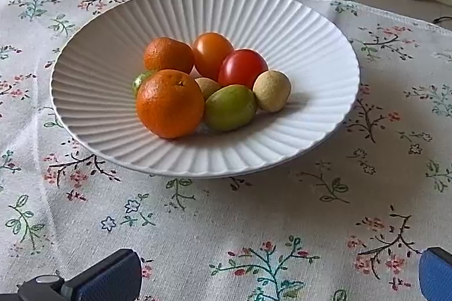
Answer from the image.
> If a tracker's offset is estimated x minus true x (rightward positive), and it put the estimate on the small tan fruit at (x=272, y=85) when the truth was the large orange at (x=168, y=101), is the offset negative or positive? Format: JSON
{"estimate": "positive"}
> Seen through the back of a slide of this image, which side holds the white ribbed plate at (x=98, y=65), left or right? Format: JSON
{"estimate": "right"}
